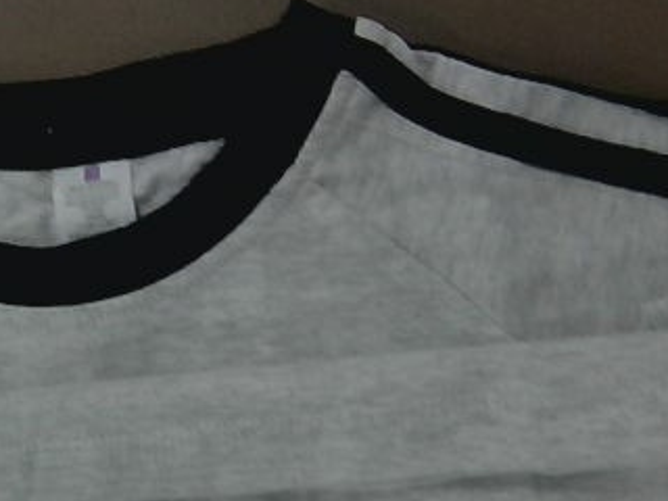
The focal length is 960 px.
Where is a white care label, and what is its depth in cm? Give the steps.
Pixel: (90, 193)
Opposite edges: (55, 205), (129, 194)
Size in pixels = √((129 − 55)² + (205 − 194)²) = 75 px
Actual size ≈ 2.5 cm
Distance = focal length × actual size / size in pixels = 960 × 2.5 / 75 = 32.0 cm
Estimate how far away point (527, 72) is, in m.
0.285
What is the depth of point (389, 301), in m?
0.286
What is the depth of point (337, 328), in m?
0.289
